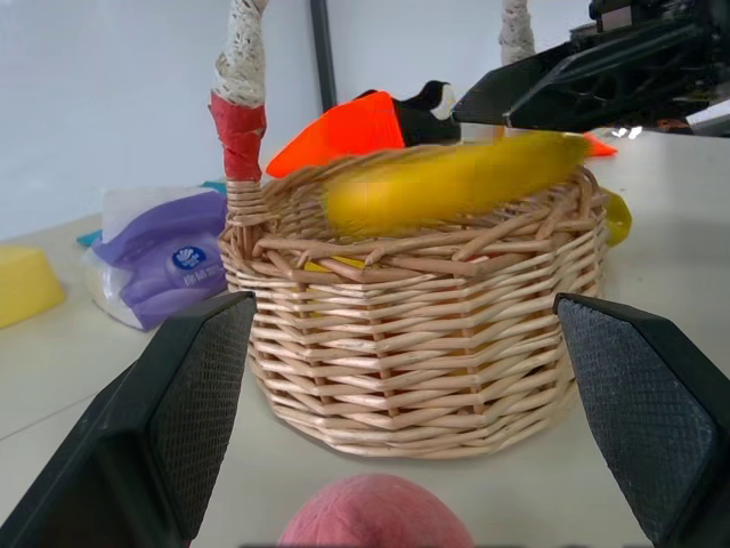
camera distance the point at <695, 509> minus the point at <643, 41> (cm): -9.0
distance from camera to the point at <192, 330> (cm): 7.3
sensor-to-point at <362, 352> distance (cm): 18.0
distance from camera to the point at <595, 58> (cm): 15.5
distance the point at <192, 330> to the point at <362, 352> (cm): 11.2
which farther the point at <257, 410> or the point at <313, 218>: point at <313, 218>
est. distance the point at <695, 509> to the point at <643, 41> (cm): 15.2
